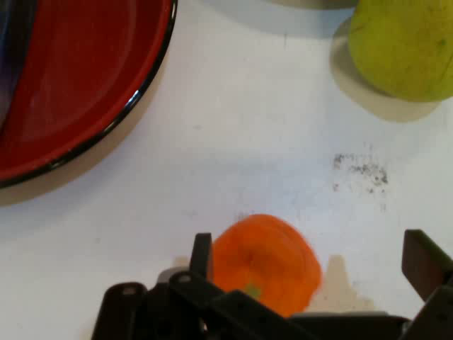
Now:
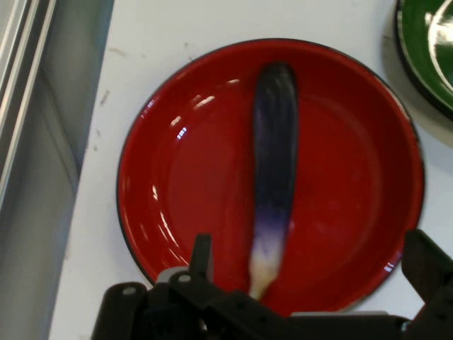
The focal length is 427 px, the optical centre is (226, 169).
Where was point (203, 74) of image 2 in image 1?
out of view
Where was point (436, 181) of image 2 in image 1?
[205, 22]
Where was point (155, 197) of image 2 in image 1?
out of view
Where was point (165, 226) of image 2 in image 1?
out of view
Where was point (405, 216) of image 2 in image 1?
[149, 49]
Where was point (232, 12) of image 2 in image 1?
out of view
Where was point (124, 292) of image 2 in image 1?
on the gripper
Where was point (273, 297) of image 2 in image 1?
out of view
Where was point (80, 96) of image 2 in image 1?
out of view
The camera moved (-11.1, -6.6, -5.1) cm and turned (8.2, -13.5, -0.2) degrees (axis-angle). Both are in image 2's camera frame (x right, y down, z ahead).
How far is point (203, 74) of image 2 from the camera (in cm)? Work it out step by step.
In image 1: out of view, so can't triangulate
Depth by eye ≈ 38.8 cm
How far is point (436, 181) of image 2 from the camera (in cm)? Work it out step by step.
In image 1: (205, 22)
Lens distortion: small
Without the rotation = (205, 22) rotated by (-8.2, 13.5, 0.2) degrees = (306, 86)
Parallax in x = 306 - 436 = -130 px
Pixels from centre = 306 - 226 = 80 px
Depth = (focal length * move right - pixels from centre * move ahead) / parallax = (427 * (-11.1) - 80 * (-5.1)) / (-130) = (-4739.7 - (-408)) / (-130) = -4331.7 / (-130) = 33.3 cm
